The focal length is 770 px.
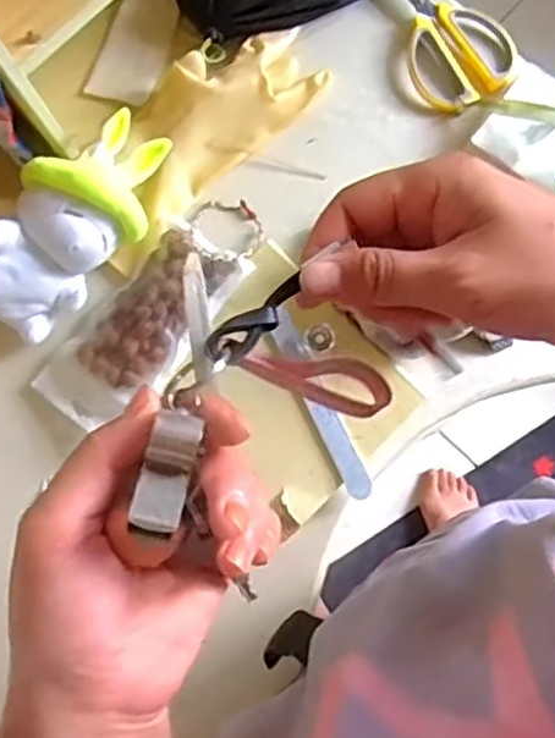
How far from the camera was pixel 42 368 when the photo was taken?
686 millimetres

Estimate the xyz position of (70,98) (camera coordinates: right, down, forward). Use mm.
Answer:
(-196, -256, 733)

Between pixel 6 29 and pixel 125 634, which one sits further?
pixel 6 29

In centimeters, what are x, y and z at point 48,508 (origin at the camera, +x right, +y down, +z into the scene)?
(-7.5, 4.6, 25.8)

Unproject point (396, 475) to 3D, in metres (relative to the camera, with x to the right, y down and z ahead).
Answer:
(0.216, 0.192, 1.394)

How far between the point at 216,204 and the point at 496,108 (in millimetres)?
269

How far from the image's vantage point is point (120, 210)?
2.031ft

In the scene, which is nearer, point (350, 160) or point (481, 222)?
point (481, 222)

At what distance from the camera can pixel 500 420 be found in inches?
54.36

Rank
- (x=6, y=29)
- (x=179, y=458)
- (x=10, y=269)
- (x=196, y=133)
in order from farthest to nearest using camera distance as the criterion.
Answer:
(x=196, y=133) → (x=10, y=269) → (x=6, y=29) → (x=179, y=458)

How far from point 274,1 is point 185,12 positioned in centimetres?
8.5

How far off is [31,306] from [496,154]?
431 millimetres

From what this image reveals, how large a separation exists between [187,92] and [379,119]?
7.02 inches

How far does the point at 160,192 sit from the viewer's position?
697mm

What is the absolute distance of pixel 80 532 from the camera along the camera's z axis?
0.845 ft

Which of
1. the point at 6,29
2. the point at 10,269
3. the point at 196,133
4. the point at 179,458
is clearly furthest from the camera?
the point at 196,133

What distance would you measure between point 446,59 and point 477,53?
30mm

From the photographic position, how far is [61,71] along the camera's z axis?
73.2 centimetres

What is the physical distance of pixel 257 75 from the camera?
701mm

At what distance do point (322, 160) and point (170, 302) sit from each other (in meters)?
0.196

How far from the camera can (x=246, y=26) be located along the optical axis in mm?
724

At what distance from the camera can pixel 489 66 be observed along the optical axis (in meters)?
0.718
